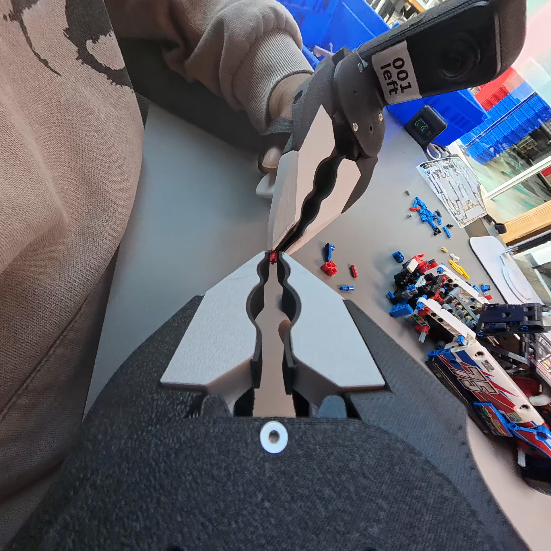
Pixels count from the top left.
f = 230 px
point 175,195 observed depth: 201 mm
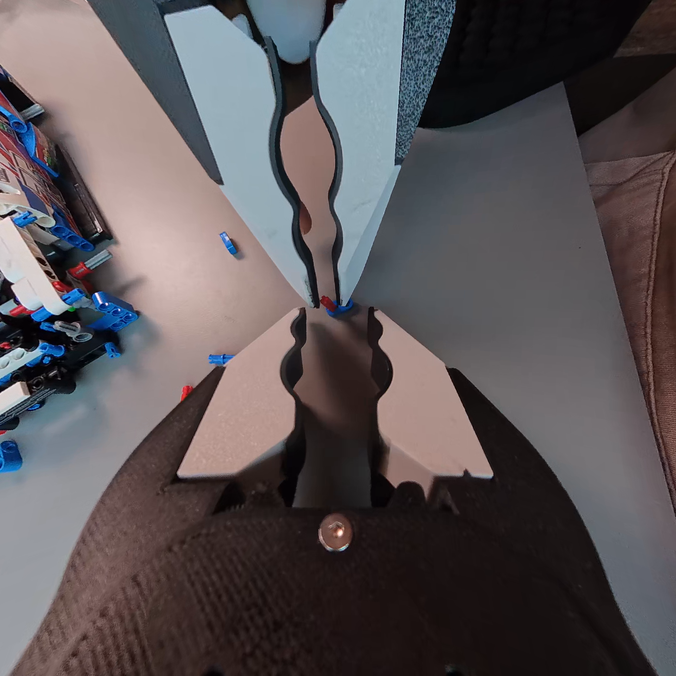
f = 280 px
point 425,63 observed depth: 82 mm
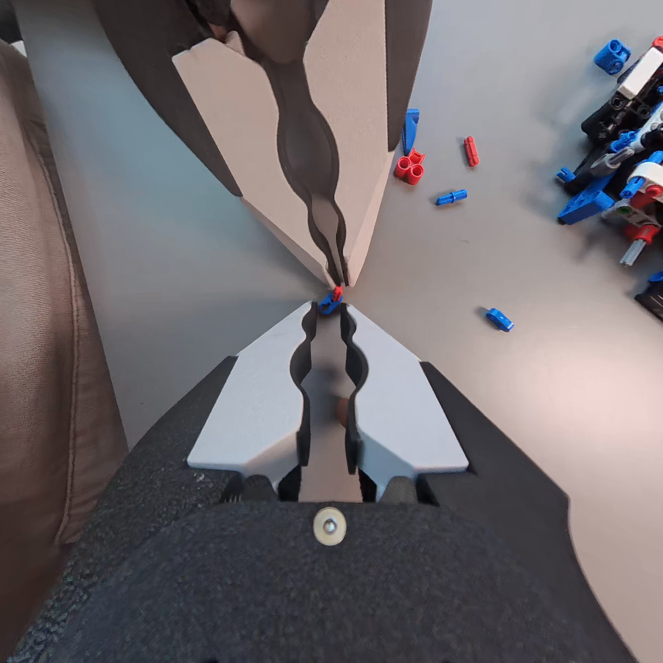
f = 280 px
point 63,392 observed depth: 141 mm
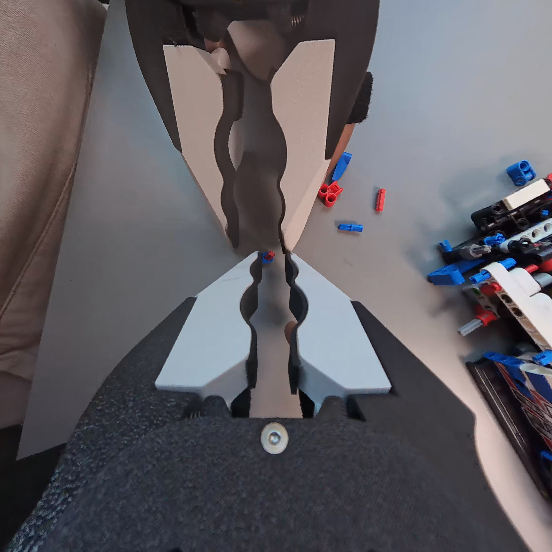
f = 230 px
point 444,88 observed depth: 166 mm
